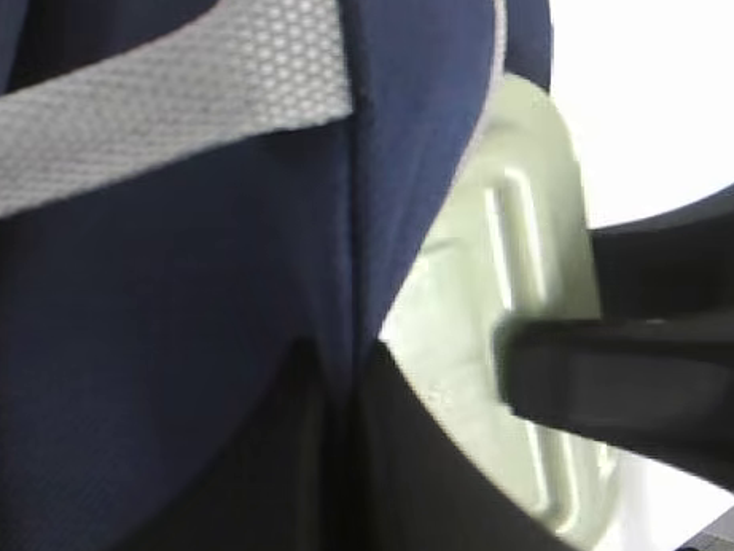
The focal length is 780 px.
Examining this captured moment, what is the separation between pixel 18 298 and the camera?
0.423 feet

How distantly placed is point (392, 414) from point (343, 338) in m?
0.02

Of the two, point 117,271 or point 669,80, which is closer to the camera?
point 117,271

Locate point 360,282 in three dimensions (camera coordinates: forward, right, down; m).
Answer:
(0.116, -0.001, 0.001)

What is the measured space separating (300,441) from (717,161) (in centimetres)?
59.9

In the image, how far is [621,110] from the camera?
20.24 inches

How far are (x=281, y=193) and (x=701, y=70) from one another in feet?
1.79

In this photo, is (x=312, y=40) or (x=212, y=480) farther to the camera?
(x=312, y=40)

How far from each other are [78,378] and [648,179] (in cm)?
48.4

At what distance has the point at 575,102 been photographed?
18.79 inches

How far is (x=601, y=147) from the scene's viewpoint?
498mm

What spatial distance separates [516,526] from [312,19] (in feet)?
0.24

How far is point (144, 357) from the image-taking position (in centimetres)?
13.1

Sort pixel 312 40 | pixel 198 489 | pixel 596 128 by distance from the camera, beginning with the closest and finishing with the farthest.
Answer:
pixel 198 489
pixel 312 40
pixel 596 128

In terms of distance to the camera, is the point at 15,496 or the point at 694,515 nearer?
the point at 15,496

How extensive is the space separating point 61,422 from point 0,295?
2.3 cm

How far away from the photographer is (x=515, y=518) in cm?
7.5

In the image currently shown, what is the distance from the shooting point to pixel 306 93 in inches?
4.51

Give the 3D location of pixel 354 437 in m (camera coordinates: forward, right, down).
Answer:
(0.098, -0.002, 0.020)

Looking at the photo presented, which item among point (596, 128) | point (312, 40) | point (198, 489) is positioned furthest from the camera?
point (596, 128)

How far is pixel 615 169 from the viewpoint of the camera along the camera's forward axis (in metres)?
0.51

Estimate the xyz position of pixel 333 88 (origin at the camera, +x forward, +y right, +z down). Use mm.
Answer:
(115, -5, -28)

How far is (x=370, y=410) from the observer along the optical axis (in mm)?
96
